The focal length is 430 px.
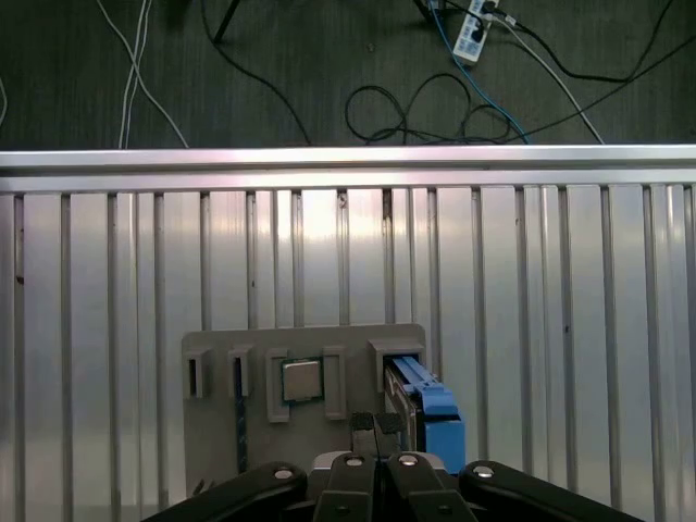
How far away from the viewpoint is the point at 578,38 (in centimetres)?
126.6

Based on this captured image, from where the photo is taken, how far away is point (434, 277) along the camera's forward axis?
0.385 meters

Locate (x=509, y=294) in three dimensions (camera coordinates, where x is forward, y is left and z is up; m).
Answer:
(0.385, -0.147, -0.025)

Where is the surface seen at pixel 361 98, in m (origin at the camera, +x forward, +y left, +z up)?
(1.228, -0.046, 0.478)

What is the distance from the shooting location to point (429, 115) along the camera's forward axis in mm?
1235

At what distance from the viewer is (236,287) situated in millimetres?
376

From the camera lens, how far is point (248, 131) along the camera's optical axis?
1212 mm

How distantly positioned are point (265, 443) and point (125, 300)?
0.172 meters

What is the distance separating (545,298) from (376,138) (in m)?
0.931

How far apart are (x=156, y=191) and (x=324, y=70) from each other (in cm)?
98.8

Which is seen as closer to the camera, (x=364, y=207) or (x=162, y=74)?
(x=364, y=207)

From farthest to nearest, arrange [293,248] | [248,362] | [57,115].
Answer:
1. [57,115]
2. [293,248]
3. [248,362]

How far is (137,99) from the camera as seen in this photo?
1.207m

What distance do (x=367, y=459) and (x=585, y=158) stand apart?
14.85 inches

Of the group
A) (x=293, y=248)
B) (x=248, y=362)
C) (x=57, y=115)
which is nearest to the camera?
(x=248, y=362)

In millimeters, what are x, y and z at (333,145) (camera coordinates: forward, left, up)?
(1218, 34, 341)

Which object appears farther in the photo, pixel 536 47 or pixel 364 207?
pixel 536 47

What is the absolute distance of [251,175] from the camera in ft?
1.243

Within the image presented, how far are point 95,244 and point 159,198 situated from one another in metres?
0.067

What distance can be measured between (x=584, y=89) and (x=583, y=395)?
3.913 feet

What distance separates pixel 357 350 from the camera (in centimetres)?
36.8

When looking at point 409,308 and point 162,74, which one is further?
point 162,74

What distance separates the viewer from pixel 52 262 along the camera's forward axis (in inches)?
14.57
